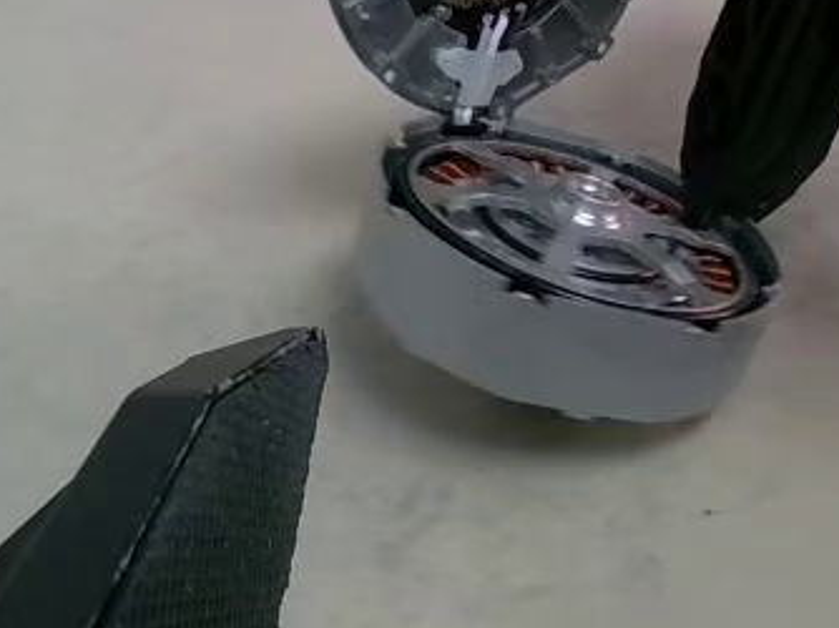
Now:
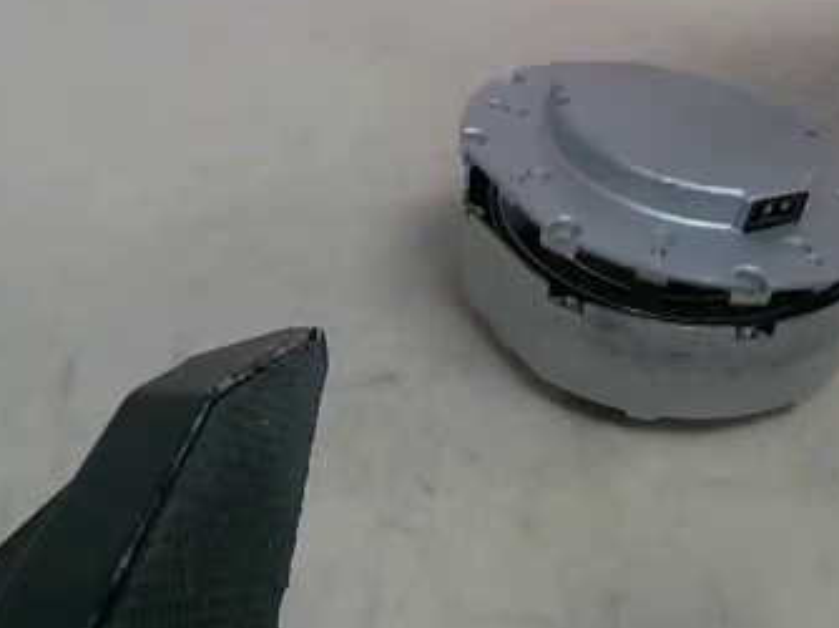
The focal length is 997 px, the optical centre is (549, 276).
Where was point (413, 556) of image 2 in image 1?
hidden
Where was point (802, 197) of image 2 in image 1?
moved
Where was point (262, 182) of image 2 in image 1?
[47, 245]
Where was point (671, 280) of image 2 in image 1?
moved
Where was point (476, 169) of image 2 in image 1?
moved
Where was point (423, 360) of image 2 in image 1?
hidden
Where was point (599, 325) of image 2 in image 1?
moved
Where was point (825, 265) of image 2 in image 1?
moved
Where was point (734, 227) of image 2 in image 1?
moved
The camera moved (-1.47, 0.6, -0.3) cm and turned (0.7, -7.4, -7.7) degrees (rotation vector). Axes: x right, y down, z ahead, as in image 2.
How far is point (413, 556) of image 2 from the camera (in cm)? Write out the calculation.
Match in image 1: hidden, so can't triangulate
Estimated depth ≈ 18.0 cm
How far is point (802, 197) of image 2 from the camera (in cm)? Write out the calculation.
Match in image 1: it moved, so can't triangulate
Estimated depth ≈ 19.3 cm
